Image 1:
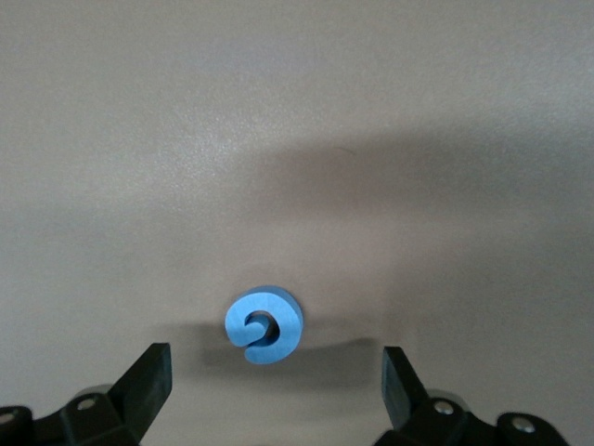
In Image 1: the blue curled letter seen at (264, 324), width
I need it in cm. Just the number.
3.3
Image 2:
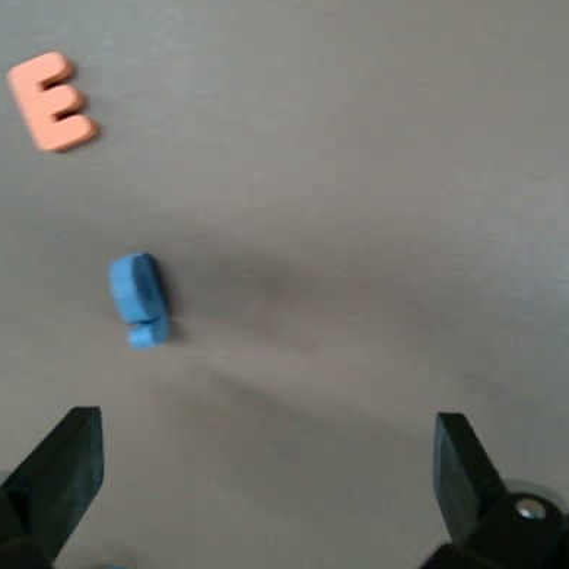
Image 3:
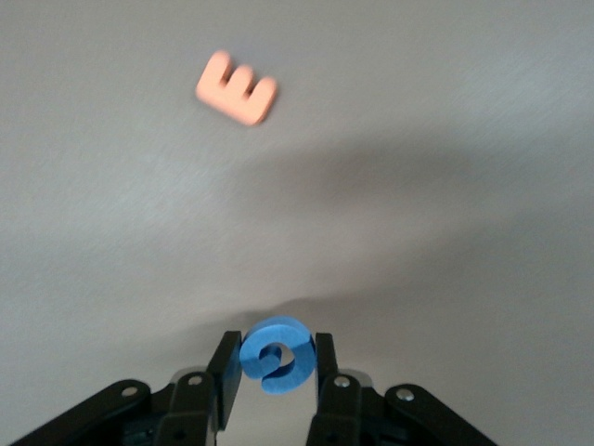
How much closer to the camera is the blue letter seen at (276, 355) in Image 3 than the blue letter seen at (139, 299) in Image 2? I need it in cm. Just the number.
4.5
